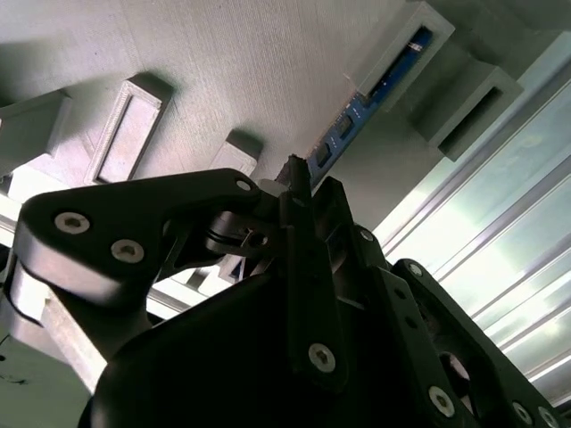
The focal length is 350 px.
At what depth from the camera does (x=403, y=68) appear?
0.124m

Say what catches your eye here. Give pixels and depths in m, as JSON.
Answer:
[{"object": "tray", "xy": [130, 135], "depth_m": 0.158}]

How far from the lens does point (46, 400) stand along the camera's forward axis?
5.195 feet

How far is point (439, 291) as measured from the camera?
114mm

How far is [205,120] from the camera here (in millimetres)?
162

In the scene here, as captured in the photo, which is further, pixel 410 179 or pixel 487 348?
pixel 410 179

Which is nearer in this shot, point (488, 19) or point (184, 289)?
point (488, 19)

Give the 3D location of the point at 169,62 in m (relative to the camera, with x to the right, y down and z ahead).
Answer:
(-0.049, -0.063, 0.150)

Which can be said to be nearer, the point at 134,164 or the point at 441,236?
the point at 134,164

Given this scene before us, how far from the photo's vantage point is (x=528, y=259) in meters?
0.201

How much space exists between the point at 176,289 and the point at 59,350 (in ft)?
0.507

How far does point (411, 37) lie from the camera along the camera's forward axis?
12.2 cm

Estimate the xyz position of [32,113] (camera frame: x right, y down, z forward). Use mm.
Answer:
(-103, -40, 143)

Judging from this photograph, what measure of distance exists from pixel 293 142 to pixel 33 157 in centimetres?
12.1

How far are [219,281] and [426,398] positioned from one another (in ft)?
0.557

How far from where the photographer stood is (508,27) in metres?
0.138

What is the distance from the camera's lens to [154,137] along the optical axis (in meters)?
0.167

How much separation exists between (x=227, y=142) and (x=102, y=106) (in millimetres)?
61
